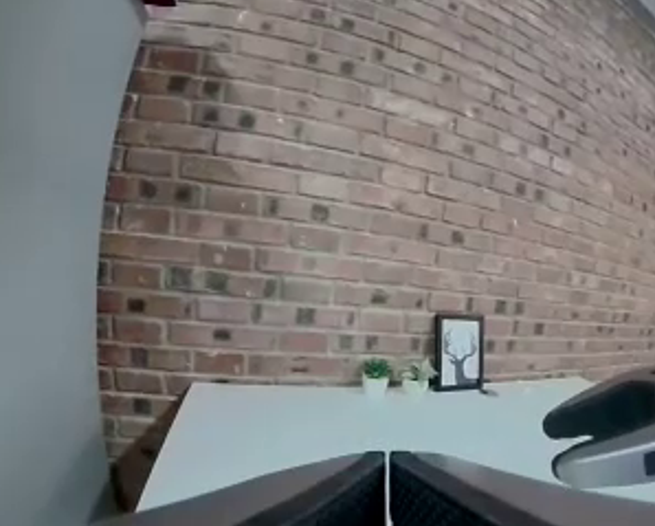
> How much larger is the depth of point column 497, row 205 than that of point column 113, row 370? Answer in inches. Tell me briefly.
Around 6.9 inches, I think.
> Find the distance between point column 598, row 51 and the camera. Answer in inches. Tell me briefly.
Roughly 36.0 inches from the viewpoint.
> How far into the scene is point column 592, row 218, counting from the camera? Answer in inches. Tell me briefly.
Roughly 36.8 inches.
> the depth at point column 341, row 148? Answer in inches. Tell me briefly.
The camera is 29.5 inches from point column 341, row 148.
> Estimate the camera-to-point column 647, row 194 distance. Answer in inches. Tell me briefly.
Close to 39.8 inches.
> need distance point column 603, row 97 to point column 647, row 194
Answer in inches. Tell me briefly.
Roughly 18.4 inches.
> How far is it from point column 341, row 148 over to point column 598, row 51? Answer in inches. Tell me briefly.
Somewhere around 44.9 inches.
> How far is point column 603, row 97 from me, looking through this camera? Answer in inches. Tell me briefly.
Around 36.4 inches.
